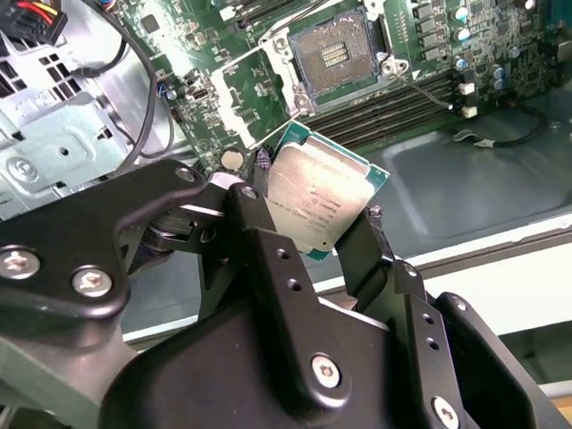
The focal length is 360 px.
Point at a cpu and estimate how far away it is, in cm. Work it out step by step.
Location: (322, 201)
Opposite edges: (270, 169), (356, 218)
Size in pixels = √((356 - 270)² + (218 - 169)²) = 99 px
Actual size ≈ 4.3 cm
Depth = focal length × actual size / size in pixels = 360 × 4.3 / 99 = 15.6 cm
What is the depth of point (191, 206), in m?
0.104
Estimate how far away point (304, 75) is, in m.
0.279
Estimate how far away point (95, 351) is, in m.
0.061
